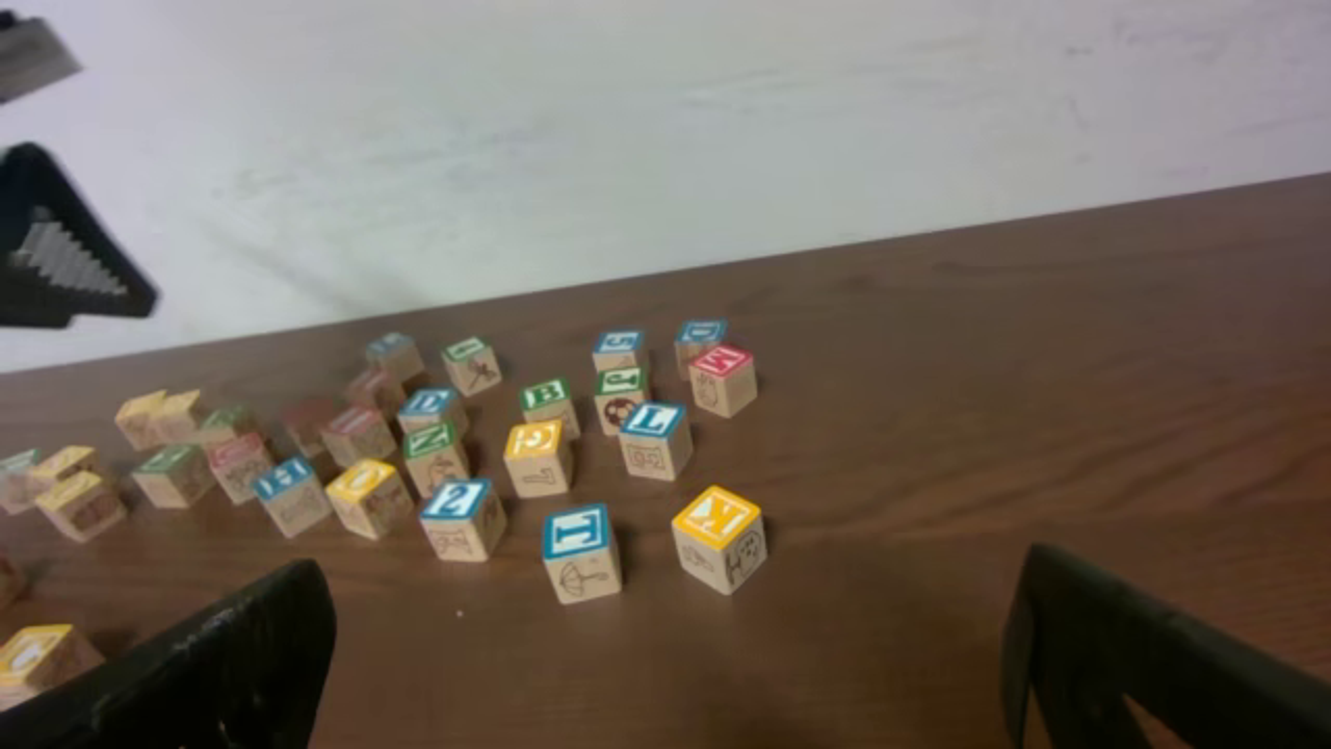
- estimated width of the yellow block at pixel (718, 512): 2.7 centimeters
